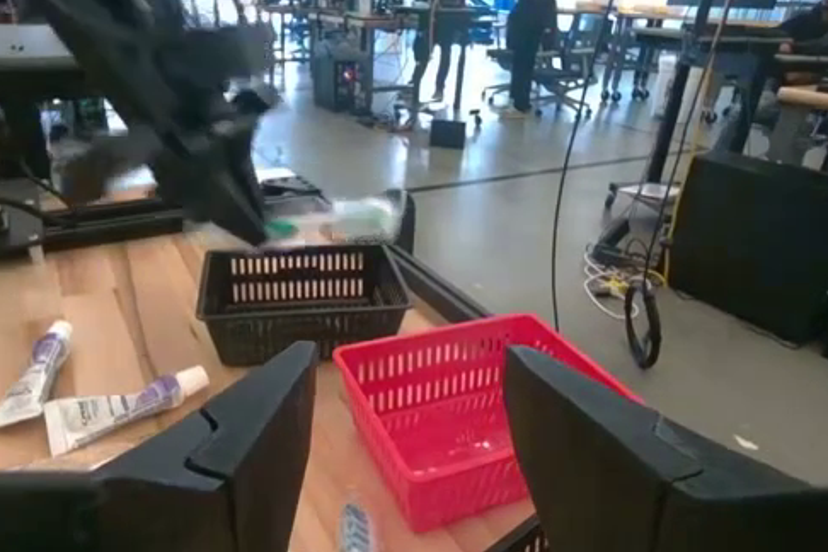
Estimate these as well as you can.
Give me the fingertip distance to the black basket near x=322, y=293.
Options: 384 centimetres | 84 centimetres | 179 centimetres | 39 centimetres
39 centimetres
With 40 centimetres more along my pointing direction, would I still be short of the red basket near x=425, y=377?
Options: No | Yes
No
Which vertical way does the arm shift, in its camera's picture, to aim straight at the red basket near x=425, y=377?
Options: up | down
down
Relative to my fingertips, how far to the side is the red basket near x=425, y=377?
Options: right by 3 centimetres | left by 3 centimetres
right by 3 centimetres
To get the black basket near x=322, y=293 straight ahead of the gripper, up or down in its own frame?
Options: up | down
down
